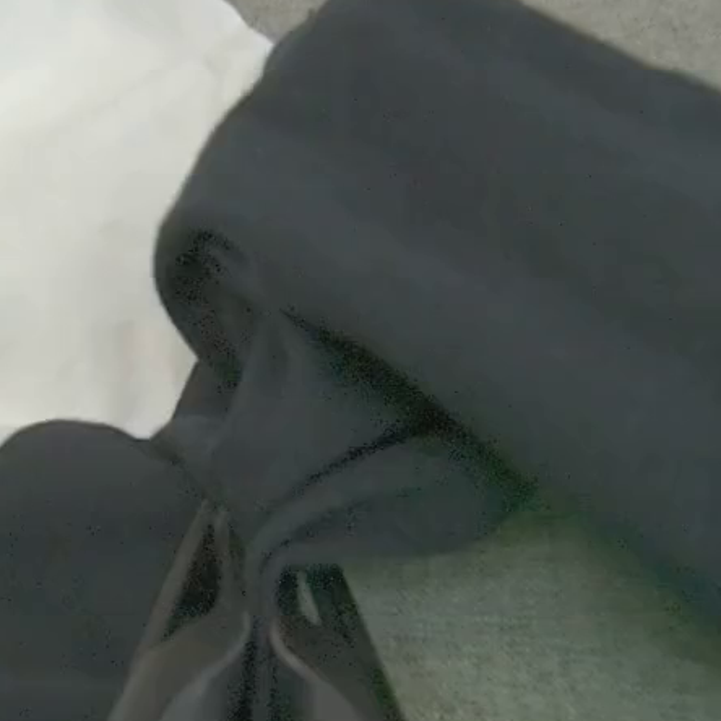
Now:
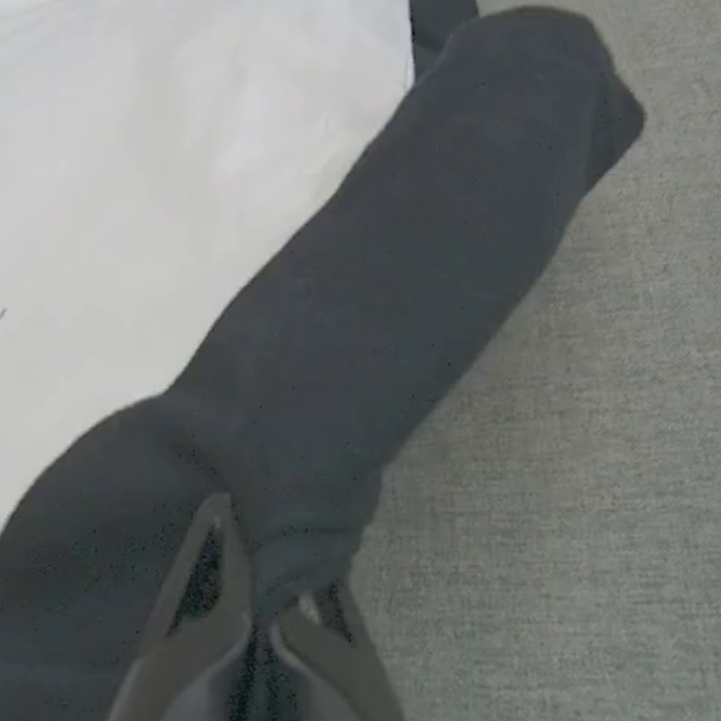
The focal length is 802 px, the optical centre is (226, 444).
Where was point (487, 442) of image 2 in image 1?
out of view
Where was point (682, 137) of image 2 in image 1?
out of view
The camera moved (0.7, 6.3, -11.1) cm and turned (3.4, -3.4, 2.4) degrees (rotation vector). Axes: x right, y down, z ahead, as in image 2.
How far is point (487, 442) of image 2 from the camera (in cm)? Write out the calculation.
Same point in image 1: out of view, so can't triangulate
Depth ≈ 19.0 cm
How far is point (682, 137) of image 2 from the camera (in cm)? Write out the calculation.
Same point in image 1: out of view, so can't triangulate
Depth ≈ 21.8 cm
